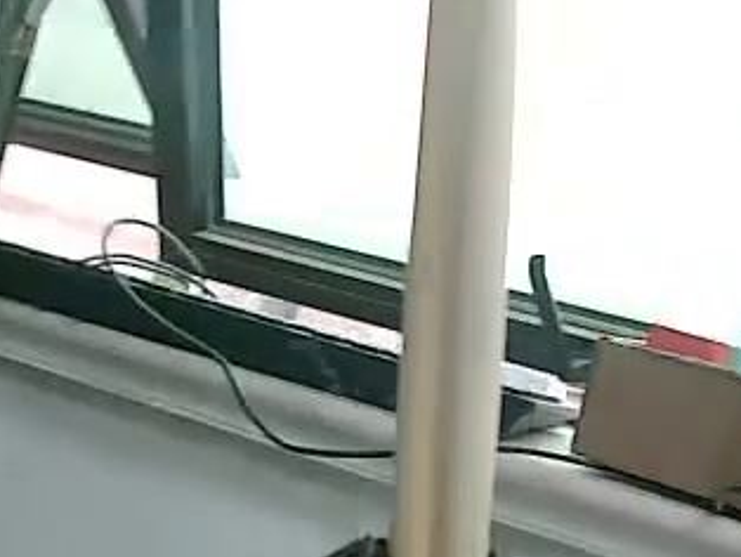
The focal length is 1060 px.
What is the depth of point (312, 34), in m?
0.836
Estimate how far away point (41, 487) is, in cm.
54.2
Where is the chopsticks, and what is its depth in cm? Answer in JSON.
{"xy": [454, 227], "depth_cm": 12.7}
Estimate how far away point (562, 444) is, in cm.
43.3
